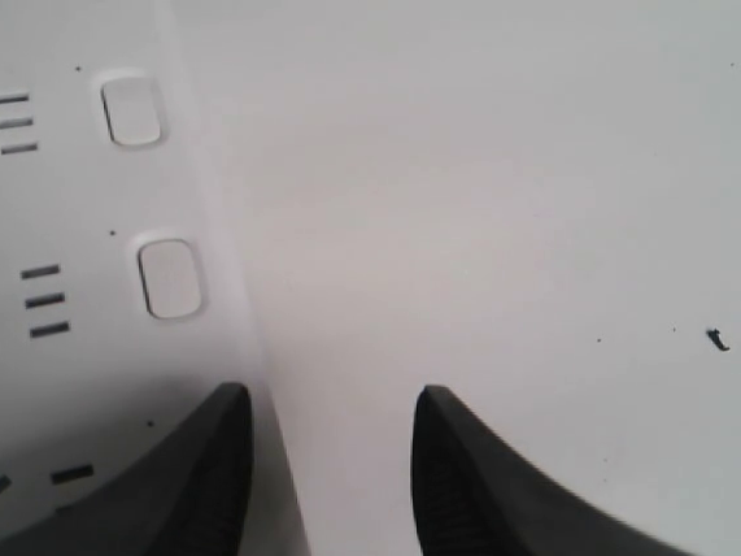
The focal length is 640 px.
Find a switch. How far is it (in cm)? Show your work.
Pixel: (168, 265)
Endpoints: (163, 240), (178, 317)
Apparent size = sqrt((178 - 163)**2 + (317 - 240)**2) = 78 px
Actual size ~ 1.8 cm
Depth = focal length * actual size / apparent size = 640 * 1.8 / 78 = 14.8 cm
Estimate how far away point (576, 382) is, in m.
0.185
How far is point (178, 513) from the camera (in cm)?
7.8
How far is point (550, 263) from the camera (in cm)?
19.6
